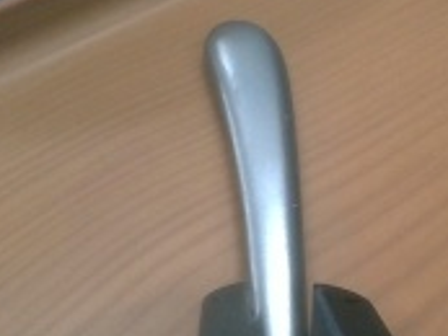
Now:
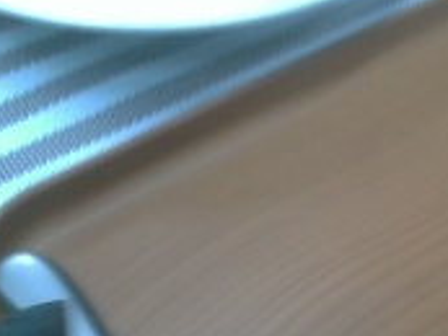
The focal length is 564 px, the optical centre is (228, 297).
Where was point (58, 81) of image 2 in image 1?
out of view
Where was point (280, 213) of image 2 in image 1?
[134, 140]
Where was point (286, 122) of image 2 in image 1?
[154, 15]
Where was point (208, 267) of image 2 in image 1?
[29, 212]
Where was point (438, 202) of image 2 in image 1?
[342, 131]
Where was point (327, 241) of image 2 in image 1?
[192, 180]
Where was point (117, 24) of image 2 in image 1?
out of view
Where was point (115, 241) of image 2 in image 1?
out of view
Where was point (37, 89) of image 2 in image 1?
out of view
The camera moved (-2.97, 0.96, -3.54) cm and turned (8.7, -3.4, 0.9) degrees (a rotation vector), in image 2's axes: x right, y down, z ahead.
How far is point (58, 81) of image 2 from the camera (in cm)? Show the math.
In image 1: out of view, so can't triangulate
Depth by eye ≈ 19.6 cm
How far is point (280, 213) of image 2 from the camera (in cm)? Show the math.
In image 1: (134, 140)
Lens distortion: small
Without the rotation = (134, 140) rotated by (-8.7, 3.4, -0.9) degrees = (169, 231)
Disparity in x = 169 - 280 = -111 px
Pixels from centre = 169 - 228 = -59 px
Depth = (focal length * move right - pixels from centre * move ahead) / disparity = (564 * (-2.97) - (-59) * (-3.54)) / (-111) = (-1675.08 - 208.86) / (-111) = -1883.94 / (-111) = 17.0 cm
